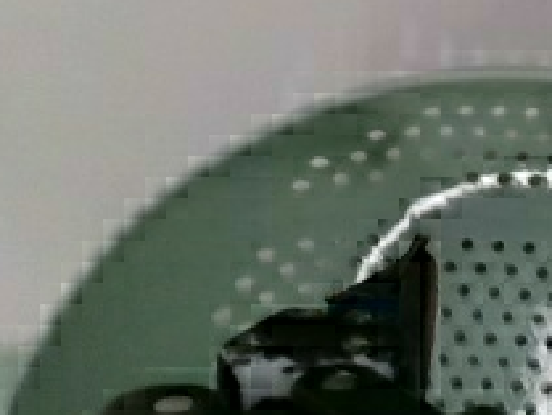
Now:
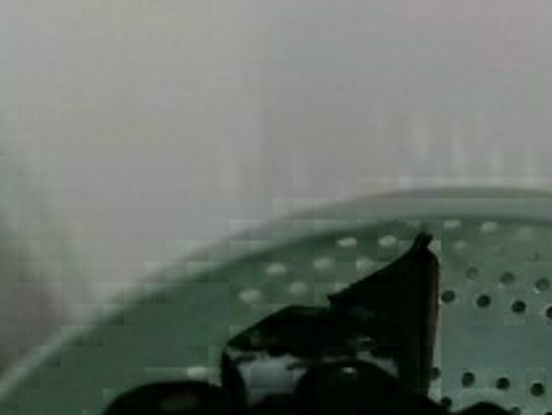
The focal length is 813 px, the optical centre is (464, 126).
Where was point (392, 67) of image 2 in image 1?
out of view
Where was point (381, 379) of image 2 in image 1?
on the gripper
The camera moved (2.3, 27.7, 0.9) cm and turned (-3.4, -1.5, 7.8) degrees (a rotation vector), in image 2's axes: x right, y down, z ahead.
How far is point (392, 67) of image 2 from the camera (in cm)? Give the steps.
In image 1: out of view, so can't triangulate
Depth ≈ 17.2 cm
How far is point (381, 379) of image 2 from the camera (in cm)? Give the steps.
In image 1: it moves with the camera, so can't triangulate
Depth ≈ 10.1 cm
